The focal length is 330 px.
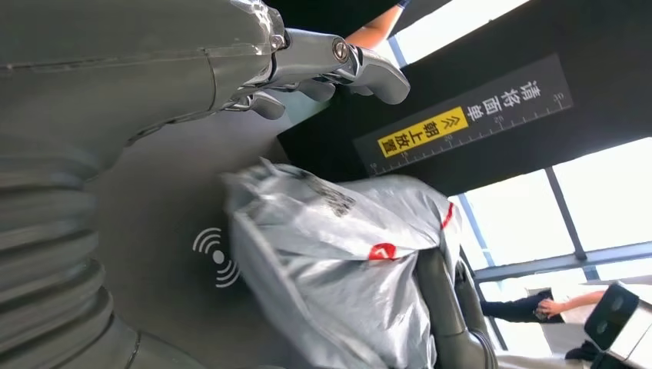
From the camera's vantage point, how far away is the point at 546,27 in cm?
27.3
